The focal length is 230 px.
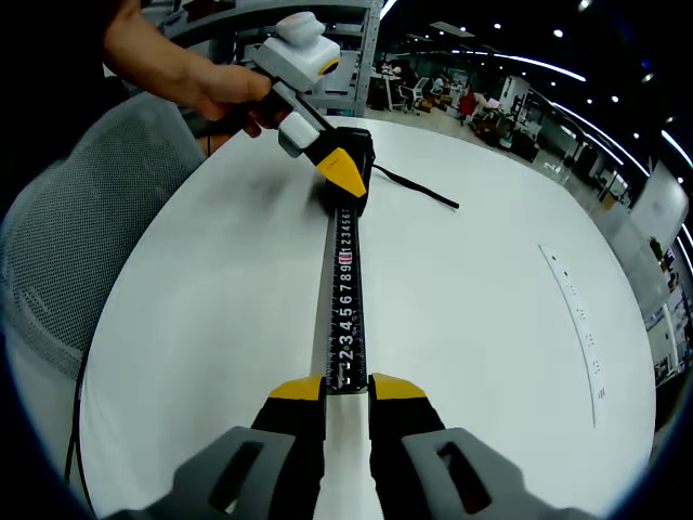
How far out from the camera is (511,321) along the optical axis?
192 millimetres

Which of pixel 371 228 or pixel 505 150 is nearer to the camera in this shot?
pixel 371 228

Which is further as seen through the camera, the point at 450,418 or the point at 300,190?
the point at 300,190

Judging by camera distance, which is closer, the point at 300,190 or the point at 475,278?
the point at 475,278

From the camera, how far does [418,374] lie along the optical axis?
154mm

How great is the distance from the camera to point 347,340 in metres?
0.132

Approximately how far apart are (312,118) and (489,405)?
12.04 inches

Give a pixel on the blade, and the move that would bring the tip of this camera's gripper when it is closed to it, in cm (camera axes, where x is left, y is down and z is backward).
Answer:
(344, 314), offset (0.9, -3.2, -1.9)

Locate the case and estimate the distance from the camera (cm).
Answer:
(352, 152), 20.4 cm

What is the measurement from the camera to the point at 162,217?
0.222 metres

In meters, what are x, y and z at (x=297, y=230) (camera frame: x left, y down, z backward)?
(0.058, -0.040, -0.230)

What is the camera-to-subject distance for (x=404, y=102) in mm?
3464

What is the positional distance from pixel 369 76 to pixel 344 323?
1.092 meters

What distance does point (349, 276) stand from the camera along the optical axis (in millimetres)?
165

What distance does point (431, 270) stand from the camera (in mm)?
219

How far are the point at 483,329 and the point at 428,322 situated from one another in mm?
59

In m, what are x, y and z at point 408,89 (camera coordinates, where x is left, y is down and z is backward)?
(-1.032, -3.347, -3.207)

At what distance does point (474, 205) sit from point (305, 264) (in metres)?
0.278

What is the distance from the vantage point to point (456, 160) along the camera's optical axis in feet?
1.409

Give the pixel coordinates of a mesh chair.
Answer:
[76, 228]
